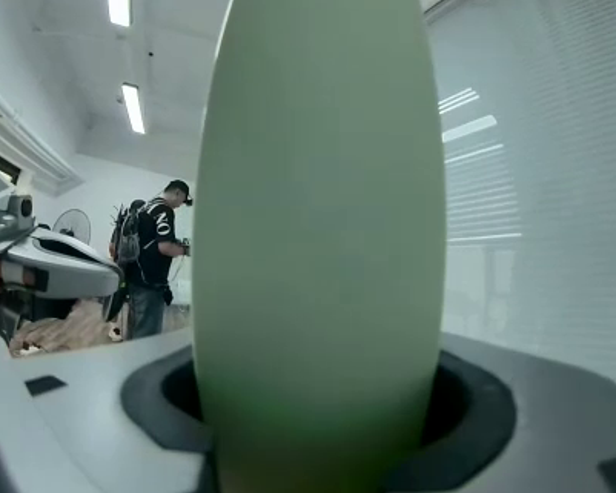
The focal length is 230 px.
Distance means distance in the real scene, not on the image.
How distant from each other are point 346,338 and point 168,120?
15.402 ft

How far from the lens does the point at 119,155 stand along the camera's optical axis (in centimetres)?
344.4

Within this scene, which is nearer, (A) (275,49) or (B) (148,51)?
(A) (275,49)

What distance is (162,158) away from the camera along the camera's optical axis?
12.611 ft

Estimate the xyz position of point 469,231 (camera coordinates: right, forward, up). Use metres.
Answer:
(0.469, 0.595, 0.031)

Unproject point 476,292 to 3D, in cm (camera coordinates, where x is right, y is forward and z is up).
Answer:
(46.3, 56.3, -14.3)

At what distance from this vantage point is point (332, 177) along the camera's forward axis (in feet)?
0.204

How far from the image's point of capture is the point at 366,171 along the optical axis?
0.205 ft

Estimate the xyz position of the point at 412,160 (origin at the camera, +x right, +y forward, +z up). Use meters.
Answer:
(0.032, 0.063, 0.025)

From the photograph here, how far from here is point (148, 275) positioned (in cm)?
154.3

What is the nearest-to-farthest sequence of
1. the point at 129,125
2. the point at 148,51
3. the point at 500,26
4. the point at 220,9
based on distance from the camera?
1. the point at 500,26
2. the point at 220,9
3. the point at 148,51
4. the point at 129,125

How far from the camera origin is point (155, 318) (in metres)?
1.603

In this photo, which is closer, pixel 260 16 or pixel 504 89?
pixel 260 16

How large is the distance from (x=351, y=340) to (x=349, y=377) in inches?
0.52

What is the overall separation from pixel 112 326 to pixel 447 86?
3.649m

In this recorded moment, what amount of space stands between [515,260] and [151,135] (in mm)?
5269

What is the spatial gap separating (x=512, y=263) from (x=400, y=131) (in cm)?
65.5

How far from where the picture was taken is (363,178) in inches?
2.47

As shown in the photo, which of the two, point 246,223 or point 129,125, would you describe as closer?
point 246,223

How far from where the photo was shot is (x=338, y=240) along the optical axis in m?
0.065

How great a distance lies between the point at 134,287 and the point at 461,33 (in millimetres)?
2421

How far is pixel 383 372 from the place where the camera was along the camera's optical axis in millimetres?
70

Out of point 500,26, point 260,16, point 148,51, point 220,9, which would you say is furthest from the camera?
point 148,51
